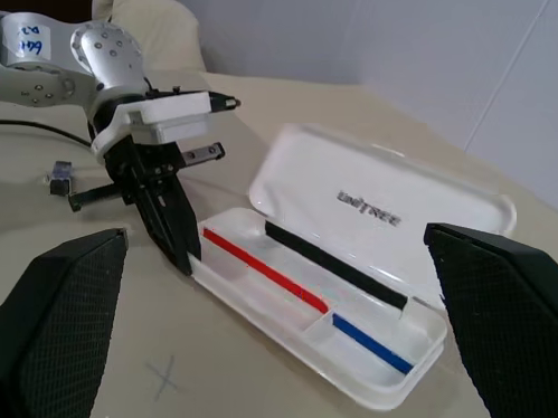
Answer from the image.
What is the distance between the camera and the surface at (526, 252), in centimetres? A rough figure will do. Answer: 8
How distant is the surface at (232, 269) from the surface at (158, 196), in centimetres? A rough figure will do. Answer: 8
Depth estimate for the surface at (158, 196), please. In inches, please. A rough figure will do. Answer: 13
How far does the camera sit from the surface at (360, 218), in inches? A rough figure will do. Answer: 15
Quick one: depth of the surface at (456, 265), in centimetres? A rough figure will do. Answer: 9
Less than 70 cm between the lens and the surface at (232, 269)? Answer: yes
